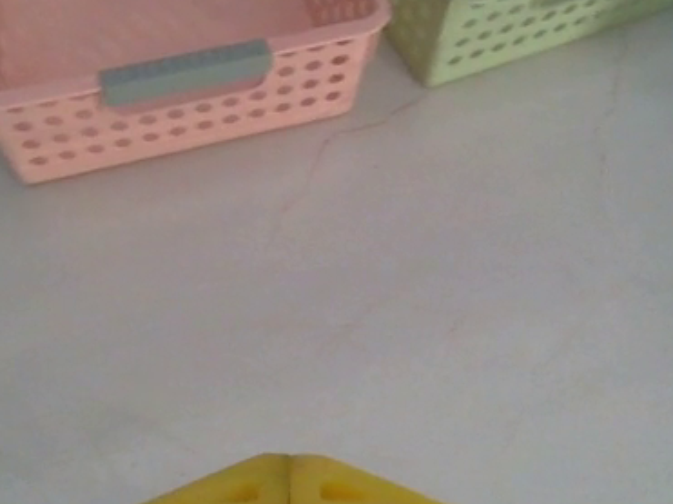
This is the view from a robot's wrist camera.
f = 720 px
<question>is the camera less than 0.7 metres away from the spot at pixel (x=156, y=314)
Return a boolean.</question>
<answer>true</answer>
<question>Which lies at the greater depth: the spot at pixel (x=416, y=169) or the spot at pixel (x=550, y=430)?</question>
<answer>the spot at pixel (x=416, y=169)</answer>
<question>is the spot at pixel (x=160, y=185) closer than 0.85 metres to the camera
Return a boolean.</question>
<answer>true</answer>
